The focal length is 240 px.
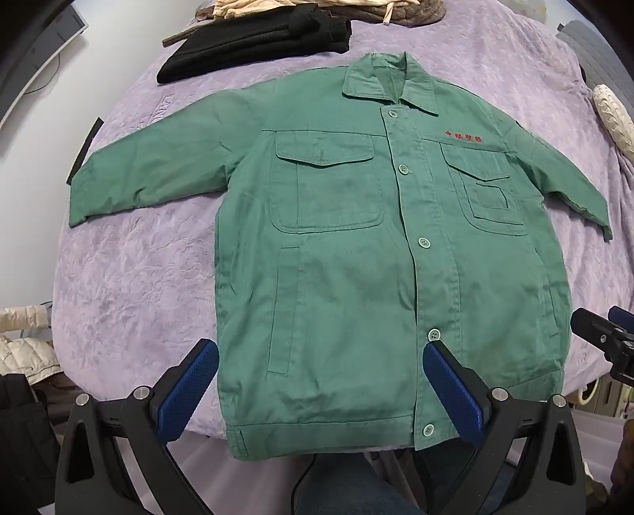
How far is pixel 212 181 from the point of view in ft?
0.990

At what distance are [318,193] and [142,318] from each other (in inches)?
11.30

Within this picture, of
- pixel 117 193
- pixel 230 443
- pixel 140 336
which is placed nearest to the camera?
pixel 230 443

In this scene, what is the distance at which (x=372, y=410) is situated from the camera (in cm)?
22.4

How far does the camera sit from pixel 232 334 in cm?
25.1

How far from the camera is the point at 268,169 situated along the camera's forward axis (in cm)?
29.4

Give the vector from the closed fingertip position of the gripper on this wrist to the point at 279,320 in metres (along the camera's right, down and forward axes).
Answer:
(-0.041, 0.017, 0.120)

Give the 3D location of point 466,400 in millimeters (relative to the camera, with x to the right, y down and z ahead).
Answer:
(52, 45, 65)

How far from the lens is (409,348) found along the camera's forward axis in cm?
23.5

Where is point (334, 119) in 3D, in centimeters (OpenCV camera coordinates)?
(2.4, -22.6, 31.5)

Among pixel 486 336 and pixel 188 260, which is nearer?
pixel 486 336

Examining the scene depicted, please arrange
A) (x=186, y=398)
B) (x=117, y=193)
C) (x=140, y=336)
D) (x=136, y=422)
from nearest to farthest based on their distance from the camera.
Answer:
(x=136, y=422) → (x=186, y=398) → (x=140, y=336) → (x=117, y=193)

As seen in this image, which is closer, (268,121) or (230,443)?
(230,443)

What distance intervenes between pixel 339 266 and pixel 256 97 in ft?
1.077

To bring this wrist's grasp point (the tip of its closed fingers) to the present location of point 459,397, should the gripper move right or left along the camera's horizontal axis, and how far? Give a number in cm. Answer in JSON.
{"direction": "right", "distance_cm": 5.2}

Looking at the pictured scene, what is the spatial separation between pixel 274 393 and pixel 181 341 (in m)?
0.130

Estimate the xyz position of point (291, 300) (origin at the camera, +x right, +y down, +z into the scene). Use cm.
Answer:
(-2.9, 3.2, 25.6)

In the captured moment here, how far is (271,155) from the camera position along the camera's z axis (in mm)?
297

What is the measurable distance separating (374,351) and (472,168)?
30.8 centimetres

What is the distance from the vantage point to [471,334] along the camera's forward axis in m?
0.230

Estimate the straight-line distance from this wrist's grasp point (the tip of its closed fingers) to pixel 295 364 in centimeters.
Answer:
12.5

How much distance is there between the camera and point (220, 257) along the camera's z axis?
0.273 metres

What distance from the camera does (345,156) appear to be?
0.979 feet

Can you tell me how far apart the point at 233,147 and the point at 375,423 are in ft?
1.323

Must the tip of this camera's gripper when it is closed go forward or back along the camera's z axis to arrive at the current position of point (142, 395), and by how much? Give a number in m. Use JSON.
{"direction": "back", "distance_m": 0.070}

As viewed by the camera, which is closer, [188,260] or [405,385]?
[405,385]

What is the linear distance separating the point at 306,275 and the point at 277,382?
0.119m
